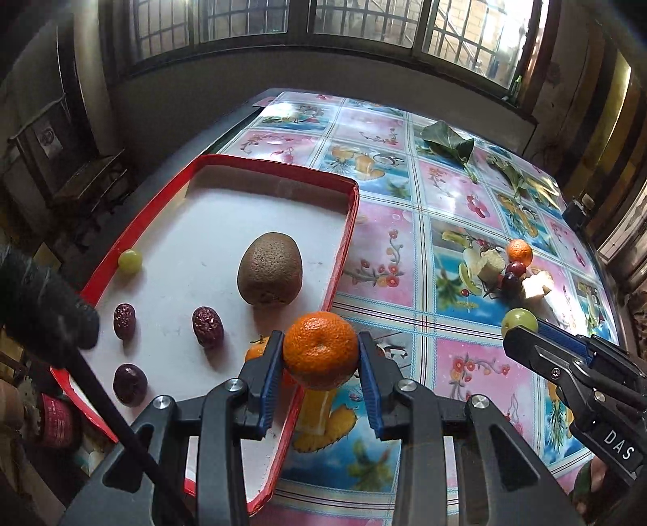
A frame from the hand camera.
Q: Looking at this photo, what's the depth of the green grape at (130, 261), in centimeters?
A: It's 18 cm away.
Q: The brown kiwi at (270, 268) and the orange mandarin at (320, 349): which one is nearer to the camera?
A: the orange mandarin
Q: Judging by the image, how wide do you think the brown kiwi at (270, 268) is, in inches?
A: It measures about 2 in.
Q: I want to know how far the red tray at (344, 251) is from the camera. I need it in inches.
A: 7 in or so.
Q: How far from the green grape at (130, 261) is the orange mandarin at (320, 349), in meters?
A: Around 0.20 m.
